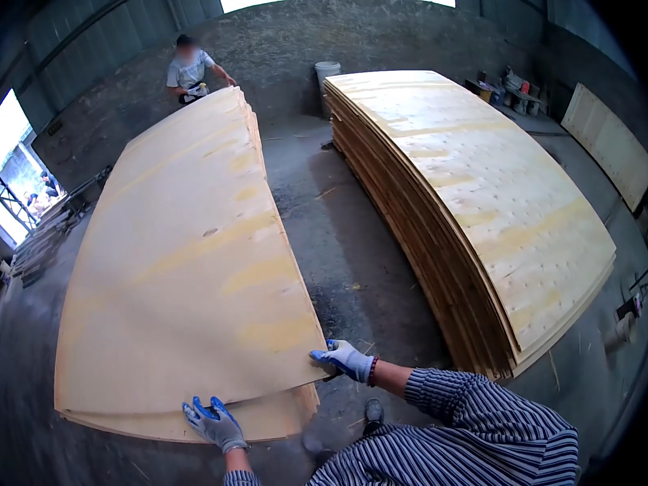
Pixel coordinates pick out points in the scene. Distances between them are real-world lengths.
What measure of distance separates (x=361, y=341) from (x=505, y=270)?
91.7 cm

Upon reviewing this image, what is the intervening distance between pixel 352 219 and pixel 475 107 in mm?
1363

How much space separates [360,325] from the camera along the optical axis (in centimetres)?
140.7

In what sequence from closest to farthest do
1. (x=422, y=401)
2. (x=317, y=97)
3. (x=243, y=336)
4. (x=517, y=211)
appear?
(x=422, y=401)
(x=243, y=336)
(x=517, y=211)
(x=317, y=97)

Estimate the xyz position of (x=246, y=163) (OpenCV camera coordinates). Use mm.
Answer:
(-312, -326, 944)

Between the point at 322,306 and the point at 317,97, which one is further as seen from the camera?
the point at 317,97

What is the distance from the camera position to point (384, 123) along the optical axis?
1318mm

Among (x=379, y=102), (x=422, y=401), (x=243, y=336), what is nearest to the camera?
(x=422, y=401)

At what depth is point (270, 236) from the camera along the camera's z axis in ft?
2.34

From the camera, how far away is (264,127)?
2.92 m

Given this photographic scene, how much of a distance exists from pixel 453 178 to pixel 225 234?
100.1 cm

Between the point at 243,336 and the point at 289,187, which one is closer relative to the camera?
the point at 243,336

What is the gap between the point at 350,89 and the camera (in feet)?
5.36

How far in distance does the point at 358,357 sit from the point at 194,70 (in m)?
2.46

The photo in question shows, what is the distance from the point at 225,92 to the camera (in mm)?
1741

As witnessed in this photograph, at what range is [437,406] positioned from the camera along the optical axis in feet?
1.09

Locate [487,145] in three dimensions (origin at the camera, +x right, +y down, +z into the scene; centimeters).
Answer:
(100.5, -57.4, 117.4)

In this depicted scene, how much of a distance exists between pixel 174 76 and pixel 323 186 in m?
1.72

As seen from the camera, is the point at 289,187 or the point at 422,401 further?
the point at 289,187

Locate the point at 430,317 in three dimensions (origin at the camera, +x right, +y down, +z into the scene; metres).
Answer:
(0.649, 0.439, 1.348)

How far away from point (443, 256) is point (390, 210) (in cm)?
65.3

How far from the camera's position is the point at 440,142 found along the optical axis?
118.9cm

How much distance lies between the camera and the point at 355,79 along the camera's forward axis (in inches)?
67.72
